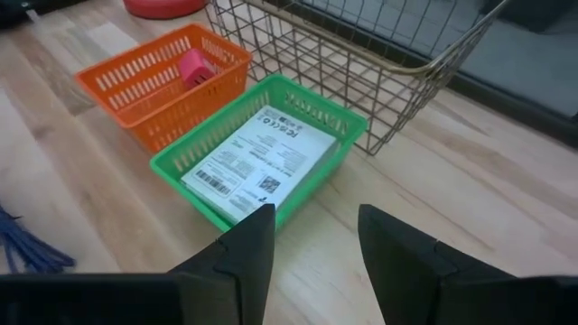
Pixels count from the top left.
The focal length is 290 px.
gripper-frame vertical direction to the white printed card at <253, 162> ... down
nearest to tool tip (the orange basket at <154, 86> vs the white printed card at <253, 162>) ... the white printed card
